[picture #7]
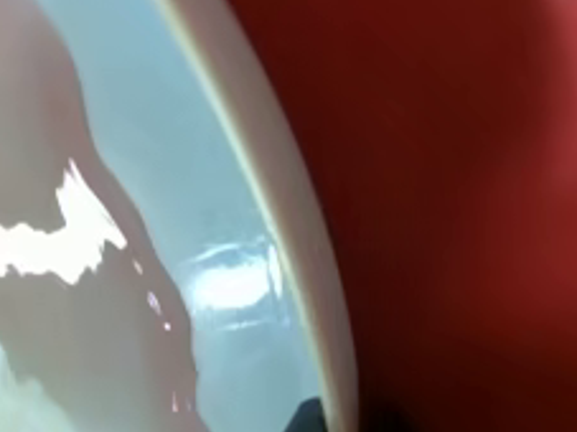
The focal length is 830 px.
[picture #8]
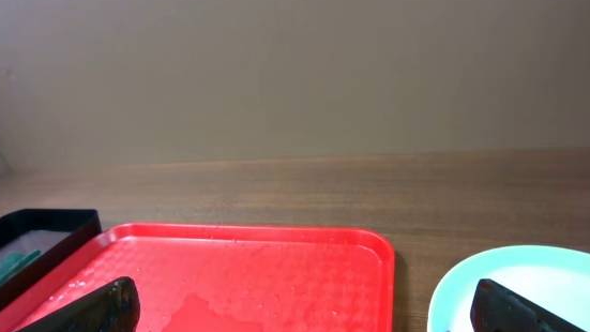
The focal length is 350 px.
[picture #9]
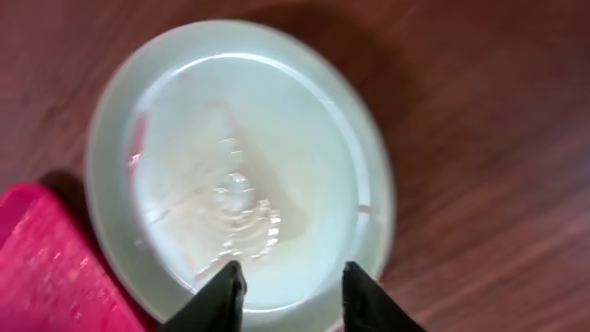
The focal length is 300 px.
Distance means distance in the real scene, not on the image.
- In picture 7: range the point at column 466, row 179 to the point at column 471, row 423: 2.8 centimetres
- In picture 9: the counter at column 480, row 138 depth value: 14.4 centimetres
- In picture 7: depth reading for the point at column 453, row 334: 9.2 centimetres
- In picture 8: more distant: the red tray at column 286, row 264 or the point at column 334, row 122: the point at column 334, row 122
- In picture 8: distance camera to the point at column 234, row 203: 54.8 centimetres
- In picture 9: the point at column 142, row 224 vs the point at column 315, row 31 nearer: the point at column 315, row 31
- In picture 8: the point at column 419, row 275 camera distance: 34.4 centimetres
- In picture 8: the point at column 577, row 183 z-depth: 43.7 centimetres
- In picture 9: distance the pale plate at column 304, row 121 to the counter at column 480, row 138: 8.8 centimetres
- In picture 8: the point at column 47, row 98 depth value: 78.0 centimetres
